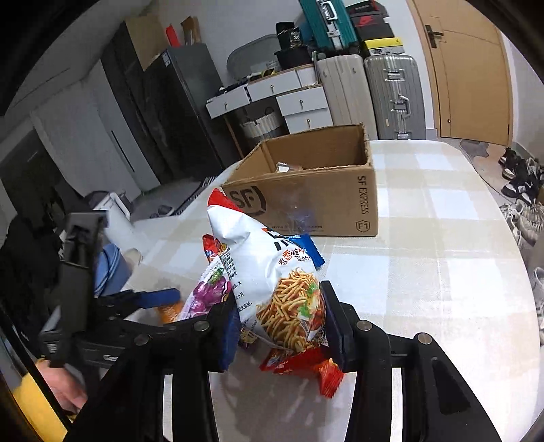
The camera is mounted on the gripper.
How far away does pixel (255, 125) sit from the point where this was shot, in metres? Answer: Approximately 1.683 metres.
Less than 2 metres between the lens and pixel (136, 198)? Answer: Nope.
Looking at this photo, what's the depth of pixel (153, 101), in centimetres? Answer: I'd estimate 168.1 centimetres.
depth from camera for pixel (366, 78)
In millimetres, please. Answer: 1048 millimetres.
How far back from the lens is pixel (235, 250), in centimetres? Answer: The camera is 10.7 centimetres from pixel (235, 250).
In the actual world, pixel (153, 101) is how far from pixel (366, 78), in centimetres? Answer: Looks like 219.3 centimetres.
